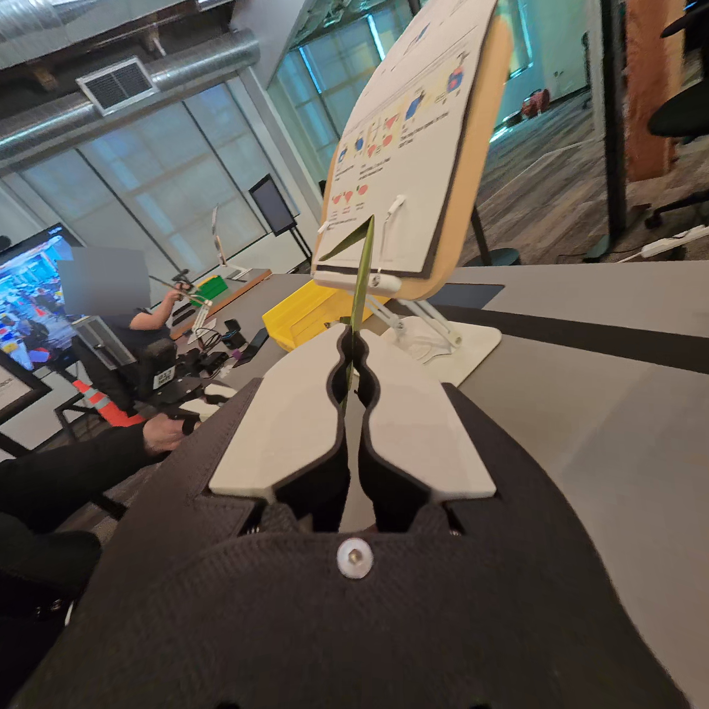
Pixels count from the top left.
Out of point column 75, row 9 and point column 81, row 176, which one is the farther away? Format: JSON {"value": "point column 81, row 176"}
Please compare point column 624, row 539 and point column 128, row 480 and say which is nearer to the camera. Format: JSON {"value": "point column 624, row 539"}
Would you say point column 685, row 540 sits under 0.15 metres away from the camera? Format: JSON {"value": false}
